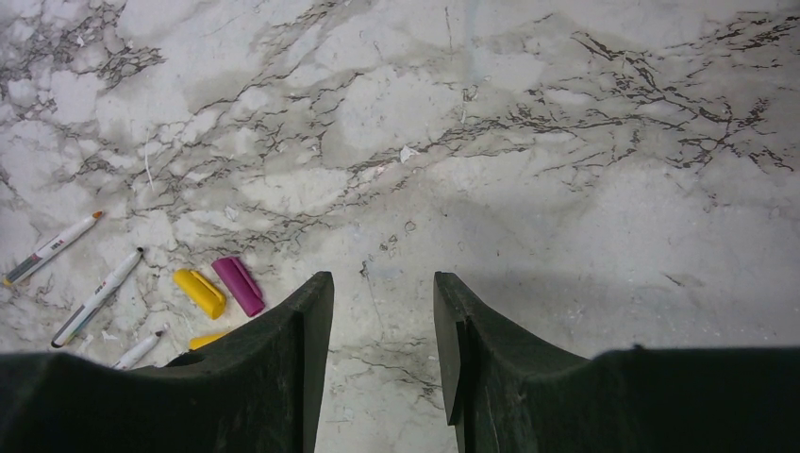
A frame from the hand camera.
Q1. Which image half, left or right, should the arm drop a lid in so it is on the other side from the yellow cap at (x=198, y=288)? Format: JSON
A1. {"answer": "right"}

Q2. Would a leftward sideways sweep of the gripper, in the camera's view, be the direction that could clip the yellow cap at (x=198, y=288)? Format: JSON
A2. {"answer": "yes"}

